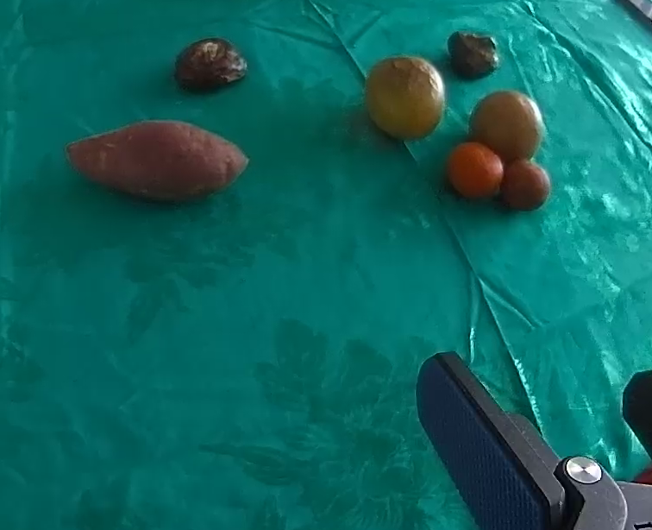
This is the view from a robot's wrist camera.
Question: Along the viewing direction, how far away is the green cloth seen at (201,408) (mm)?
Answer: 215

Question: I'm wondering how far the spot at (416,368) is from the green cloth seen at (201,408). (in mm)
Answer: 100

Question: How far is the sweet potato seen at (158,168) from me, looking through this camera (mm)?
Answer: 244

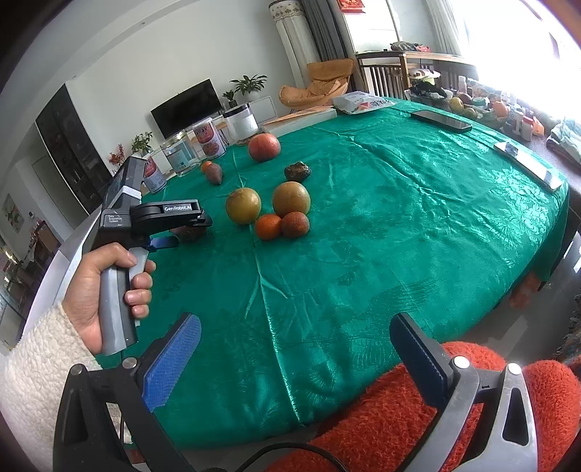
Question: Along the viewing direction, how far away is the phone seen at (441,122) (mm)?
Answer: 378

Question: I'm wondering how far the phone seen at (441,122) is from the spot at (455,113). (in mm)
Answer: 354

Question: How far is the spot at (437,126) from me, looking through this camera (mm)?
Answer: 383

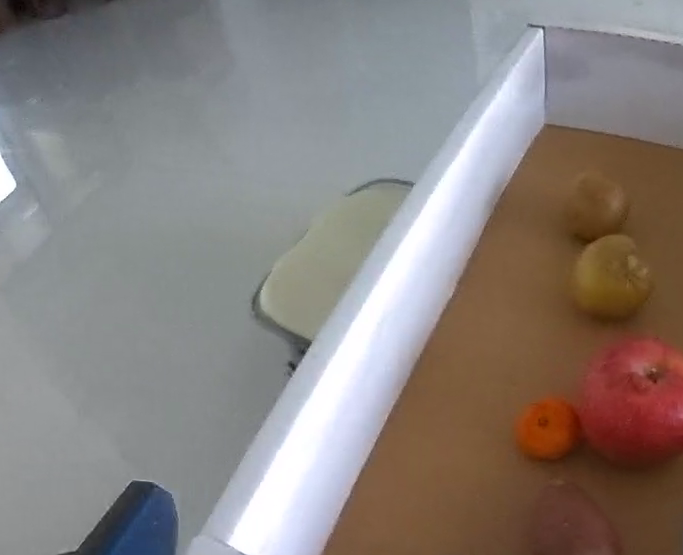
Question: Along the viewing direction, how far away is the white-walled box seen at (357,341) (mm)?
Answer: 287

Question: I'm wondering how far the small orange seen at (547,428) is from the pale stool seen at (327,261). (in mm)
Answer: 691

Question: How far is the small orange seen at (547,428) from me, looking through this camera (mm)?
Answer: 303

